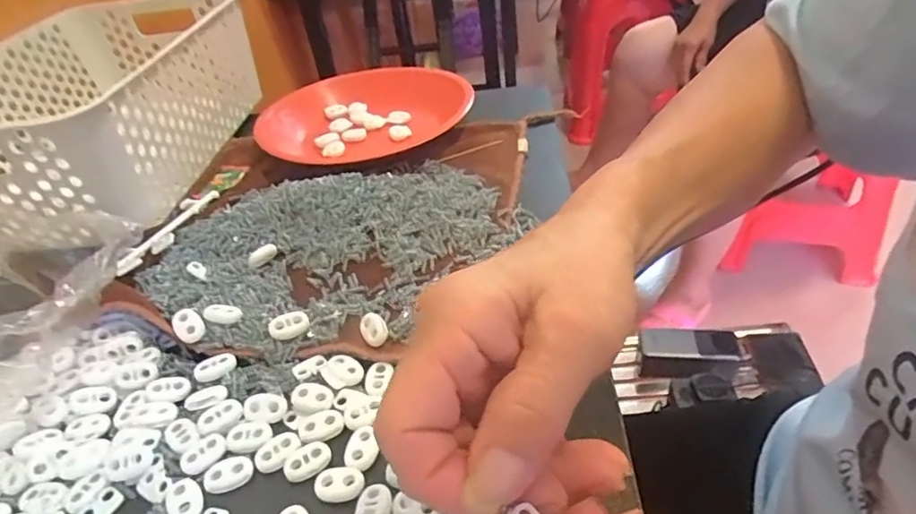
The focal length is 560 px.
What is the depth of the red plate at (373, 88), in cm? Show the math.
Edges: (254, 139), (474, 92)
Physical span ≈ 21.0 cm
Apparent span = √((474 - 254)² + (139 - 92)²) = 225 px
Depth = focal length × physical span / apparent span = 560 × 21.0 / 225 = 52.3 cm
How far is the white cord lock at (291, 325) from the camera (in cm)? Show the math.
Edges: (268, 332), (309, 319)
Physical span ≈ 2.5 cm
Apparent span = √((309 - 268)² + (332 - 319)²) = 43 px
Depth = focal length × physical span / apparent span = 560 × 2.5 / 43 = 32.6 cm
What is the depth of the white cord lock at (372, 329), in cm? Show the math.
Edges: (374, 312), (374, 347)
Physical span ≈ 2.0 cm
Apparent span = 347 - 312 = 35 px
Depth = focal length × physical span / apparent span = 560 × 2.0 / 35 = 32.0 cm
